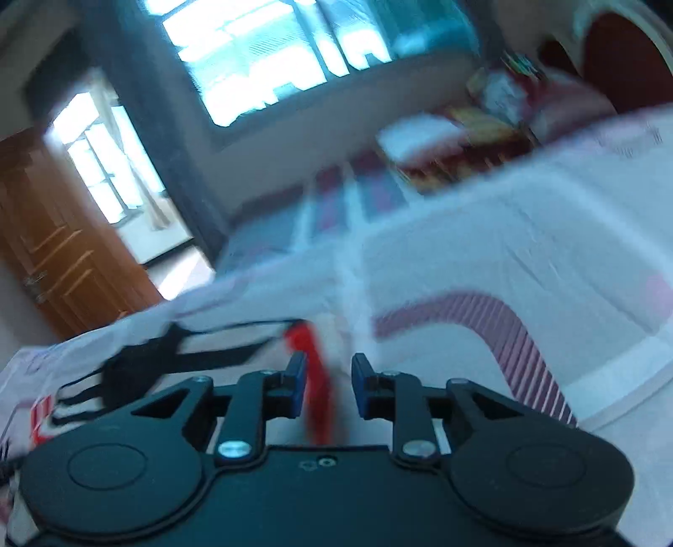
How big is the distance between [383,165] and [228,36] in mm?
1171

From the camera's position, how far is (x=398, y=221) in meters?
0.301

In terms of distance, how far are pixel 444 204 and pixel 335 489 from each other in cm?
29.4

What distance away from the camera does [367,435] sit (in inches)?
5.91

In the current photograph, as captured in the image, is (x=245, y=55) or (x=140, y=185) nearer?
(x=245, y=55)

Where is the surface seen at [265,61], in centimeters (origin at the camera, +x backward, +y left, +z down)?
(-138.8, 35.5, -125.3)

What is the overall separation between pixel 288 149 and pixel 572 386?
1.715 metres

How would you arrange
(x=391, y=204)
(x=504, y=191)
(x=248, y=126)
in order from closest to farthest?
(x=504, y=191) → (x=391, y=204) → (x=248, y=126)

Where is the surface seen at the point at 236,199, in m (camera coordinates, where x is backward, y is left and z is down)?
(-1.703, 0.534, -0.510)

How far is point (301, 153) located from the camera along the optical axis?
160.4 centimetres

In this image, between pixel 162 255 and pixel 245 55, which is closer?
pixel 245 55

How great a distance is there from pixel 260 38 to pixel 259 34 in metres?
0.026

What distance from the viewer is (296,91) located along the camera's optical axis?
1476 mm

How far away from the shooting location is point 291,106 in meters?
1.476

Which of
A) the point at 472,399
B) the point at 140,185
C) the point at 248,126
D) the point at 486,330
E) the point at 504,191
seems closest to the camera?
the point at 472,399

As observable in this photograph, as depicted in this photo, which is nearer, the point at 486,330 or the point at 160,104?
the point at 486,330

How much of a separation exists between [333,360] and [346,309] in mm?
53

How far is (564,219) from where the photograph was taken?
20.5 centimetres

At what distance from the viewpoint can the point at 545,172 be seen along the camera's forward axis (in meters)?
0.266

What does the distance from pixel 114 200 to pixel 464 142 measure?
3703 mm

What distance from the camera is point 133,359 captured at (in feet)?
0.997

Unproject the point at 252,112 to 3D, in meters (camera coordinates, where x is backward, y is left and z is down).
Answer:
(-1.480, 0.418, -0.953)

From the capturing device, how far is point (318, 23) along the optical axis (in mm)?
1267
